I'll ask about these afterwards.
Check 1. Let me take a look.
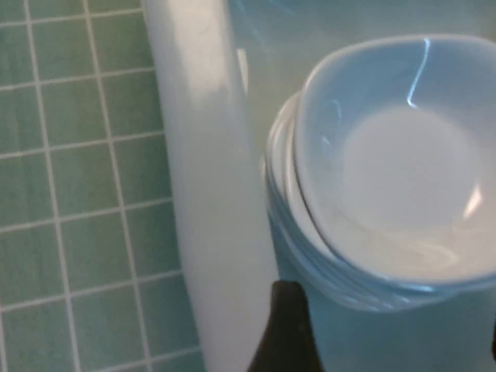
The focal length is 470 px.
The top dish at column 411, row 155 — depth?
0.255 m
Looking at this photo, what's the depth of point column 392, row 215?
0.244 m
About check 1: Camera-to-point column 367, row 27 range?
0.351 m
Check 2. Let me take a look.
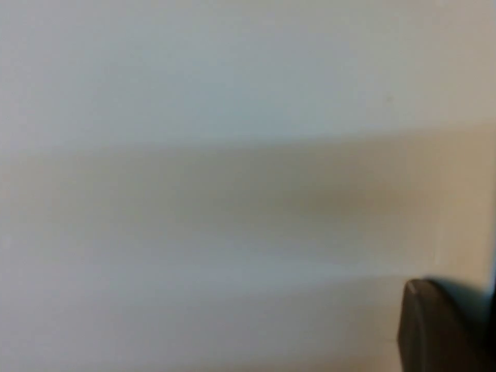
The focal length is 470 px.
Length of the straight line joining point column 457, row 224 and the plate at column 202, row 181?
0.065 m
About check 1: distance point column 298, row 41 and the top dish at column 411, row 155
0.132 m
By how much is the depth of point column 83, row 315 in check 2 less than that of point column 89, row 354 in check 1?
0.130 m
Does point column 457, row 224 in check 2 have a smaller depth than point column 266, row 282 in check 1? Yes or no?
Yes
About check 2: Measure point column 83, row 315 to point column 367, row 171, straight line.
0.087 m
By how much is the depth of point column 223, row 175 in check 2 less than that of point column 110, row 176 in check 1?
0.175 m
